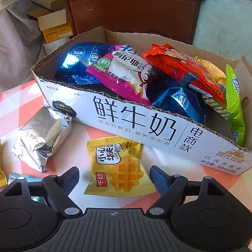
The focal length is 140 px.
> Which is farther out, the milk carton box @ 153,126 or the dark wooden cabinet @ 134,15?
That would be the dark wooden cabinet.
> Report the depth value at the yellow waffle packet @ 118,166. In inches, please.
Approximately 5.6in.
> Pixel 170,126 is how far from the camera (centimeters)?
Depth: 12.3cm.
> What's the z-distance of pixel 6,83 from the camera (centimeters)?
The depth is 43.3cm.
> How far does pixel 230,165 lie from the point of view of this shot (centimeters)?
Looks like 12.9cm.
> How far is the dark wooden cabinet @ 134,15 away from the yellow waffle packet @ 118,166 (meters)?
Straight line: 0.460m.
